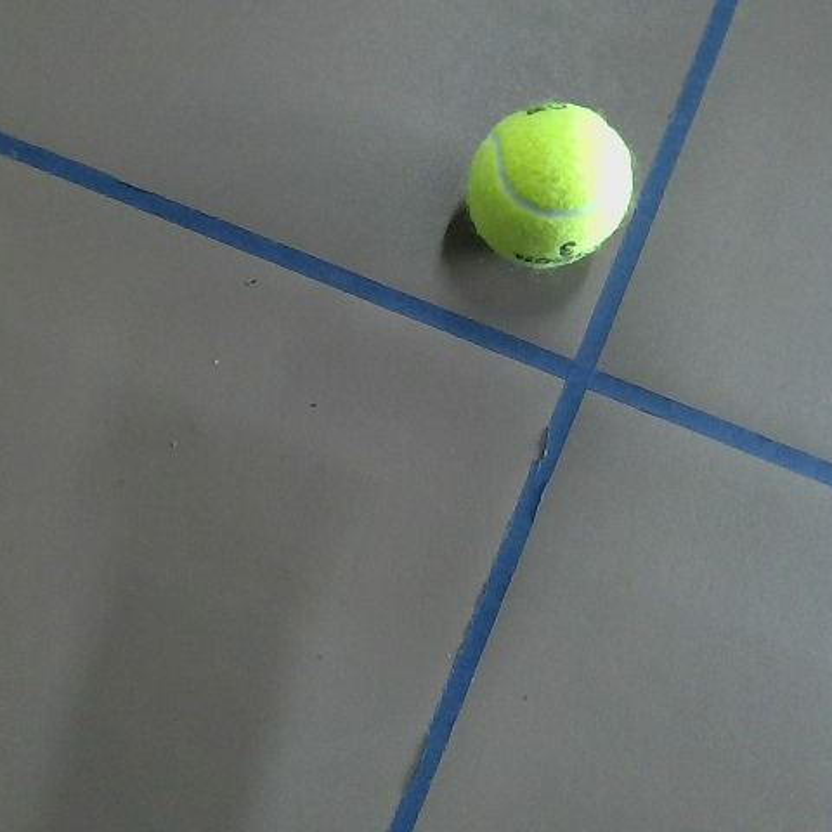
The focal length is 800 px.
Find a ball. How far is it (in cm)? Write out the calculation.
Position in the image: (548, 195)
Opposite edges: (493, 129), (604, 240)
Span in pixels = √((604 − 493)² + (240 − 129)²) = 157 px
Physical span ≈ 6.5 cm
Depth = focal length × physical span / span in pixels = 800 × 6.5 / 157 = 33.1 cm
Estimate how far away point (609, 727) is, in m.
0.362
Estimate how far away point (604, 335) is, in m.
0.374
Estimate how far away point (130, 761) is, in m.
0.364
